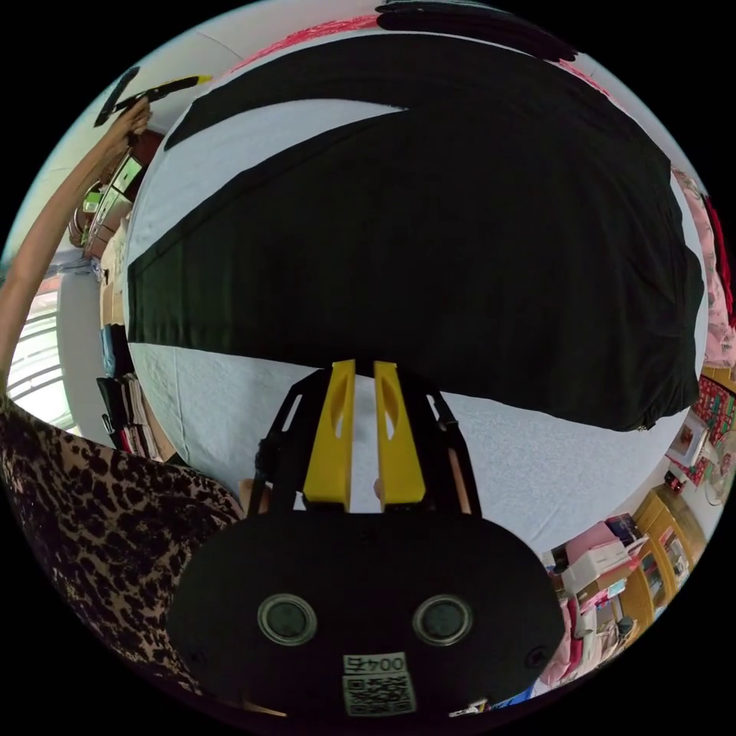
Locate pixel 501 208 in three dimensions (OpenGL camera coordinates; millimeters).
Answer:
(159, 195, -176)

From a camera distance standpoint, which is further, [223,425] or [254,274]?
[223,425]

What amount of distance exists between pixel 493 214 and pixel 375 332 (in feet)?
0.683

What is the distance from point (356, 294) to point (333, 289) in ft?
0.105

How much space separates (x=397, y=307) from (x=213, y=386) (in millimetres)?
389

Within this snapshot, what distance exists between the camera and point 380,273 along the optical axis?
0.788 ft

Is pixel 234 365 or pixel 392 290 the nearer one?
pixel 392 290

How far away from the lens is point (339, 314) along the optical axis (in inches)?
10.55

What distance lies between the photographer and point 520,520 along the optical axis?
291mm

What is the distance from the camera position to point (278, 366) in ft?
1.052

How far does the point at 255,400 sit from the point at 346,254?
28.4 centimetres

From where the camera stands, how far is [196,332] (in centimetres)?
34.5

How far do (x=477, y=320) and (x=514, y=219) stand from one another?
137 mm

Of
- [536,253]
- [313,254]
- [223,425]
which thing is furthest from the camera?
[223,425]

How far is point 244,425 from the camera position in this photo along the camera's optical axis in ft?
1.229

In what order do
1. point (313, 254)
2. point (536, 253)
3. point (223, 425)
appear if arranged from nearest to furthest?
1. point (536, 253)
2. point (313, 254)
3. point (223, 425)

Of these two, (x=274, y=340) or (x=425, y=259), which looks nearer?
(x=425, y=259)

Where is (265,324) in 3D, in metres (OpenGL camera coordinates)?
(-0.154, 0.076, -0.300)

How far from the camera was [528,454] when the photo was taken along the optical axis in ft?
0.859

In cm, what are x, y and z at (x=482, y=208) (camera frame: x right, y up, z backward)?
(13.6, 19.3, -18.4)

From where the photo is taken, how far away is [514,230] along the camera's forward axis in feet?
0.592

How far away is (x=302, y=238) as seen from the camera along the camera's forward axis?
9.86 inches

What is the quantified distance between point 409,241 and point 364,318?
109 millimetres
